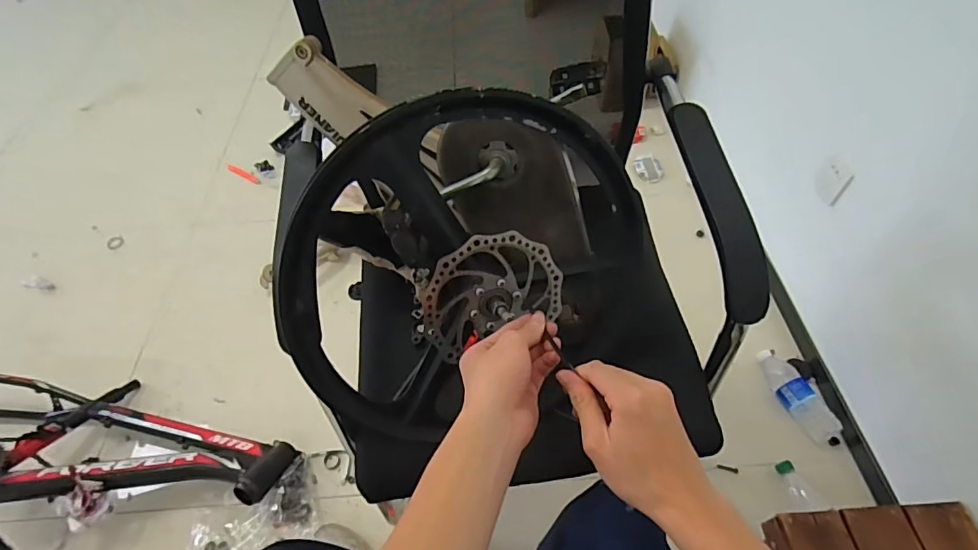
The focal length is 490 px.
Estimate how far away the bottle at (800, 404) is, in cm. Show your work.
Endpoints: (762, 351), (838, 446)
Actual span: about 26.4 cm
Span in pixels = sqrt((838 - 762)^2 + (446 - 351)^2) = 122 px
Distance from the camera = focal length * actual span / span in pixels = 490 * 26.4 / 122 = 106.0 cm
